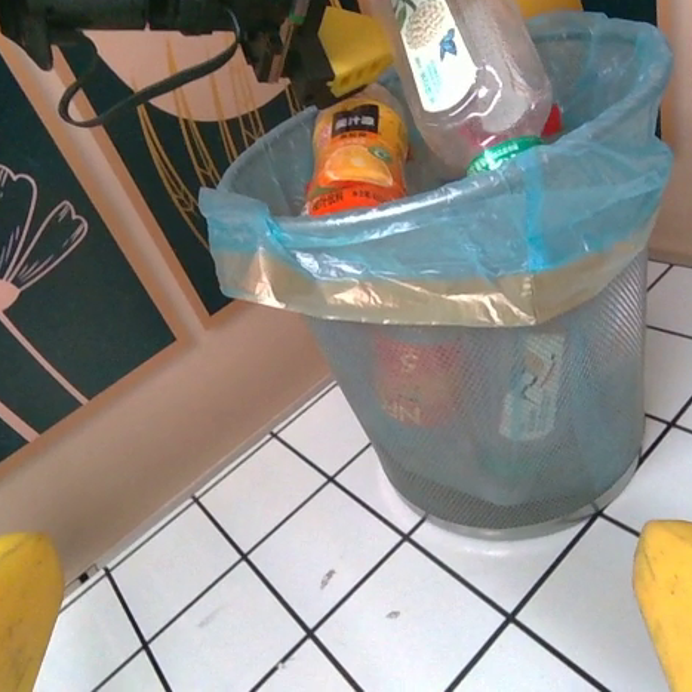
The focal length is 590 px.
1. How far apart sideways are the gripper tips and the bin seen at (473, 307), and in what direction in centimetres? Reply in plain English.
Looks like 6.3 centimetres right.
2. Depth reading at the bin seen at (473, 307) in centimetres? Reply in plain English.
About 26.9 centimetres.
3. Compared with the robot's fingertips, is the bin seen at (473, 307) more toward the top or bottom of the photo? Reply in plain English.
The bin seen at (473, 307) is closer to the top edge than the robot's fingertips.
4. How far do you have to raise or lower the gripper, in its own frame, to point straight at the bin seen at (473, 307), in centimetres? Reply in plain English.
You'd move 3.3 centimetres down.
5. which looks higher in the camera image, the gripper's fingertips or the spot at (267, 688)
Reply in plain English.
The gripper's fingertips are higher in the camera image.
